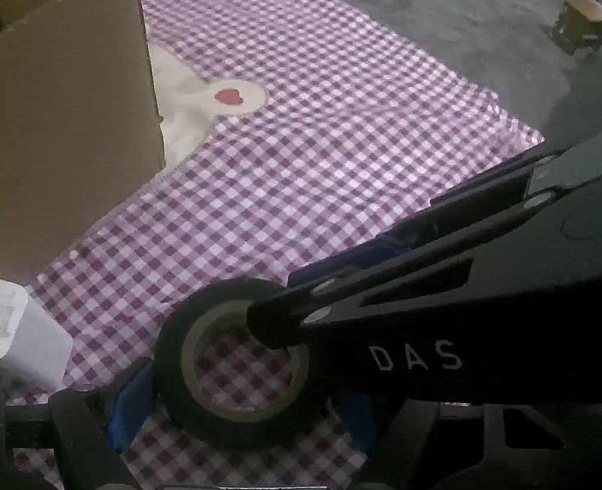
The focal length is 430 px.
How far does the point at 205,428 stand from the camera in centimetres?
13.3

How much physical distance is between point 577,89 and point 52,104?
153.8 centimetres

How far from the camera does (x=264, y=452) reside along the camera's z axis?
14.5cm

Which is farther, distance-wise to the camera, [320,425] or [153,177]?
[153,177]

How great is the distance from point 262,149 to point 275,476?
15.0cm

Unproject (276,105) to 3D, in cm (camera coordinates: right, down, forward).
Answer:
(-1.2, -7.7, 23.3)

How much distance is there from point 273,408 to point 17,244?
0.378 feet

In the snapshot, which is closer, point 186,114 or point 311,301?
point 311,301

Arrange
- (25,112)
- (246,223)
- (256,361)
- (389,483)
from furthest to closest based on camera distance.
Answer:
1. (246,223)
2. (256,361)
3. (25,112)
4. (389,483)

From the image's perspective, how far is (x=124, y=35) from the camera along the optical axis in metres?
0.129

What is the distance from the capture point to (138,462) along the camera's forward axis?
0.134 metres

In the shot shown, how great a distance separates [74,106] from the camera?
0.130 meters

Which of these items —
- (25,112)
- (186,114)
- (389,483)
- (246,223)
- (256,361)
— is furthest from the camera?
(186,114)

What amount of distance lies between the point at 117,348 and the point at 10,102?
100mm

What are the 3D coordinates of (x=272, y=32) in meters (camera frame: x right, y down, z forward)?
(-0.016, -0.144, 0.272)

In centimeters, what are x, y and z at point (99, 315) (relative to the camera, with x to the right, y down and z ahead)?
(-8.1, 2.8, 16.2)

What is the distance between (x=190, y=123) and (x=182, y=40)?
0.080 metres

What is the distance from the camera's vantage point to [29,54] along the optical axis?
3.98 inches

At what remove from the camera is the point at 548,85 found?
114.9cm

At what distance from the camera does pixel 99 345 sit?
0.510 feet

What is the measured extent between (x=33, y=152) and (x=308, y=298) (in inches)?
4.05

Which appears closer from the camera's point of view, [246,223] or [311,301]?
[311,301]

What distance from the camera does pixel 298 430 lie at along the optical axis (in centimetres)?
13.6
